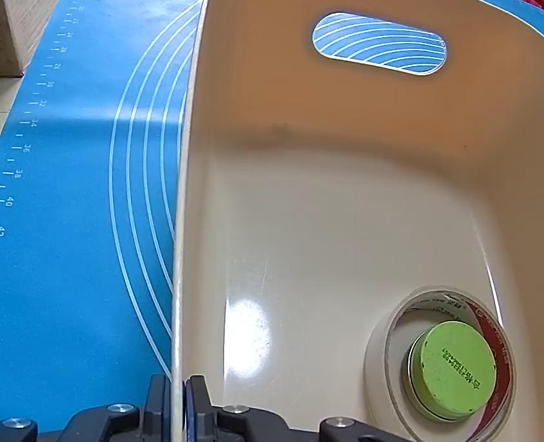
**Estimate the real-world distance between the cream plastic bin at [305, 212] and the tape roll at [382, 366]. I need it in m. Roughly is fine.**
Approx. 0.10 m

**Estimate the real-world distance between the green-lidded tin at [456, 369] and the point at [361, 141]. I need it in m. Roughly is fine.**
Approx. 0.15 m

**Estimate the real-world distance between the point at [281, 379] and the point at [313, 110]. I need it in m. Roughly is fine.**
Approx. 0.16 m

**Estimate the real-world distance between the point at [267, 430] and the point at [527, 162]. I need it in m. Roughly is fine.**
Approx. 0.25 m

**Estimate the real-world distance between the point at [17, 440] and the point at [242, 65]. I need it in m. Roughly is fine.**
Approx. 0.23 m

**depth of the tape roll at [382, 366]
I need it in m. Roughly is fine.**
Approx. 0.21 m

